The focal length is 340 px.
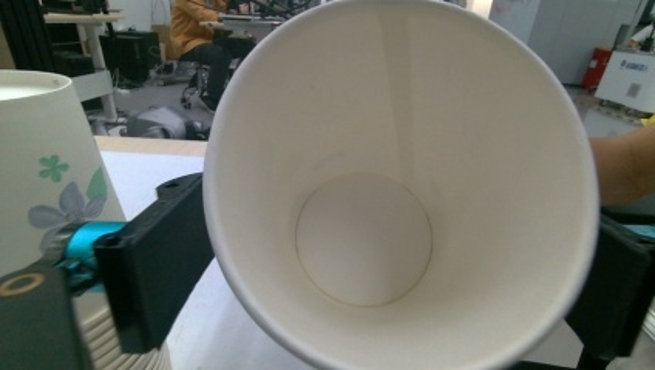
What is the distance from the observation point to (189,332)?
23.5cm

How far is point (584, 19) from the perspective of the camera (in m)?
4.01

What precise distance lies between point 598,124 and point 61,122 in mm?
4297

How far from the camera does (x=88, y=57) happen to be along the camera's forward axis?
2.36 metres

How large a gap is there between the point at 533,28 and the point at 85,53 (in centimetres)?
476.5

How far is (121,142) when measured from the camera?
550mm

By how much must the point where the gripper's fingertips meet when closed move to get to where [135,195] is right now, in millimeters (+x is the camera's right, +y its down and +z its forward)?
(-240, 4, 286)

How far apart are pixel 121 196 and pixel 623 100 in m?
4.70

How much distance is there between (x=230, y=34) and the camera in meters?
2.34

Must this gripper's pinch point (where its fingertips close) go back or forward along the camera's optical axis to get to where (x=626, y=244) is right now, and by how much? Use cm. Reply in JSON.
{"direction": "back", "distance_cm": 5.2}

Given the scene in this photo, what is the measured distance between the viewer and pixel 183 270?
7.5 cm

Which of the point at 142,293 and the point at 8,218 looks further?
the point at 8,218

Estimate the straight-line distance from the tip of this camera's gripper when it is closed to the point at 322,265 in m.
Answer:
0.02

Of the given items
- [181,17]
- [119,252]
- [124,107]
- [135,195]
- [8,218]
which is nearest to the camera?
[119,252]

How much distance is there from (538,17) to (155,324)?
523.7 centimetres

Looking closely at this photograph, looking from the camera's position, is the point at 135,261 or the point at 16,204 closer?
the point at 135,261

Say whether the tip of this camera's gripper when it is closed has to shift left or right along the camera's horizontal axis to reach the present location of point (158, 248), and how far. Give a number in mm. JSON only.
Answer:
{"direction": "left", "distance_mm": 44}

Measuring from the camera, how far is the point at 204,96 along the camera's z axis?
2.54 m

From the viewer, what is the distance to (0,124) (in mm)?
92

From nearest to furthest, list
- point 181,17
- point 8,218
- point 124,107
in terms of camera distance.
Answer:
point 8,218, point 181,17, point 124,107

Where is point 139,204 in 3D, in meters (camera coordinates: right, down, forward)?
(-0.215, 0.022, 0.381)

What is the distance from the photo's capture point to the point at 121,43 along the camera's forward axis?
2951mm

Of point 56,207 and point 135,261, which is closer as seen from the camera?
point 135,261

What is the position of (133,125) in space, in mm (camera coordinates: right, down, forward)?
(-1048, -323, 1801)

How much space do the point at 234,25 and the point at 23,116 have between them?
2.45 m

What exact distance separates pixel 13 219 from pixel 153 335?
7.0cm

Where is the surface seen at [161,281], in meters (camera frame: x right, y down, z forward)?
(-0.034, 0.020, 0.068)
